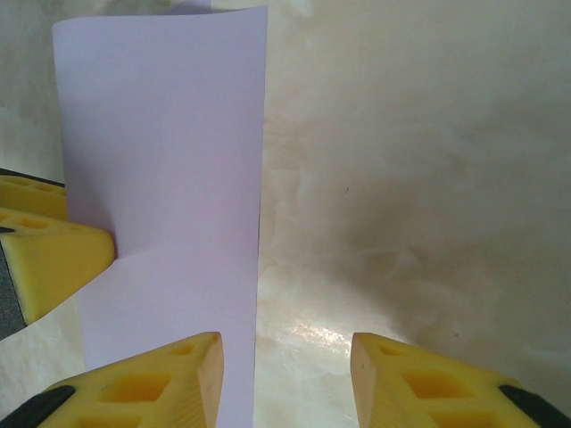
- From this vantage point, how far off is pixel (x=463, y=94)? Report lengths in cm. Roughly is fine. Digits only.
= 9
- Please report the distance between the lens and pixel (x=188, y=210). Report lengths in cm. Roughly is fine. Digits only.
= 15
- Check: pixel (x=439, y=169) nearer than 15 cm to camera? Return a boolean.
= true
- Depth of pixel (x=352, y=372) from the viewer? Report lengths in cm. Roughly is fine. Digits only.
= 9
- Is pixel (x=400, y=164) less than 20 cm out from the lens? Return a boolean.
= true
